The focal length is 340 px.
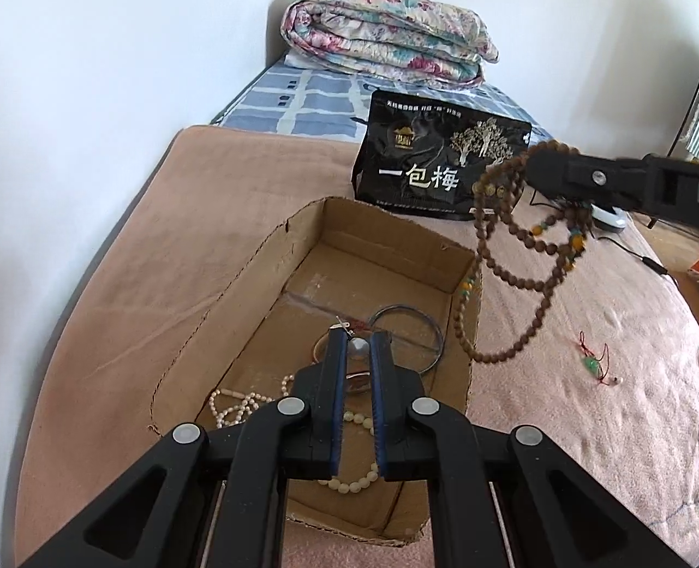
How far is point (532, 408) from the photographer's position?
26.2cm

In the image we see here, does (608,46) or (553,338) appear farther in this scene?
(608,46)

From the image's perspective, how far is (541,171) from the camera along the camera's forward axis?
12.5cm

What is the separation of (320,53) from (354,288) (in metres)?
0.927

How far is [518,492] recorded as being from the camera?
57 millimetres

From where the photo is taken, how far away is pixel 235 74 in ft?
2.173

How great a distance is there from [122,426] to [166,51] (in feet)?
1.532

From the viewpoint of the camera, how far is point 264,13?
2.399 feet

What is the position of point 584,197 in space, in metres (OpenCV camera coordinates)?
(0.099, -0.034, 0.113)

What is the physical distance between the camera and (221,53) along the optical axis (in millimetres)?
538

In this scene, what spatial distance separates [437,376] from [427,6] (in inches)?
42.92

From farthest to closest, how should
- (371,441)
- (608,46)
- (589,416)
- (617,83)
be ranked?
1. (617,83)
2. (608,46)
3. (589,416)
4. (371,441)

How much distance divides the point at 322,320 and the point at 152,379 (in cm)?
15.5

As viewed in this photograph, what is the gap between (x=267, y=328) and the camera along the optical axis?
28.0 cm

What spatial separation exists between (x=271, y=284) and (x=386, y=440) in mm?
226

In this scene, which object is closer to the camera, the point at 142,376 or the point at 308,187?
the point at 142,376

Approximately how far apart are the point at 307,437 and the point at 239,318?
0.186 m

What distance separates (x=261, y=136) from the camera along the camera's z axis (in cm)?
50.3

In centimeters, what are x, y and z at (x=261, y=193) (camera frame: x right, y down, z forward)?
(-11.3, -11.4, 40.9)

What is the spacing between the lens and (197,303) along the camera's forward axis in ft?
0.934

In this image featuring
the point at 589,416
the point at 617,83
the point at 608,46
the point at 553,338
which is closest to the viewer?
the point at 589,416

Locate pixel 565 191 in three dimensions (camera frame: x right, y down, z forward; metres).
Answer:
(0.093, -0.038, 0.119)

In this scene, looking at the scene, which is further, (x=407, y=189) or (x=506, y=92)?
(x=506, y=92)
